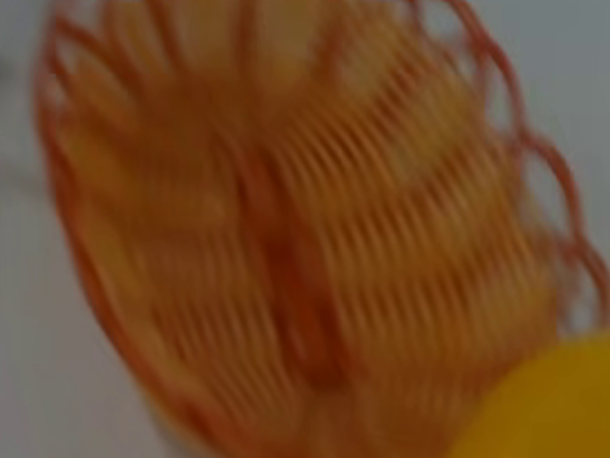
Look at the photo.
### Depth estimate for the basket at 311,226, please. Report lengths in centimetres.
about 36.4 cm

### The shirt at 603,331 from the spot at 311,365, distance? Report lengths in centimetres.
not found

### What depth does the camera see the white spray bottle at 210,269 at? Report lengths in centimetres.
no white spray bottle in this image

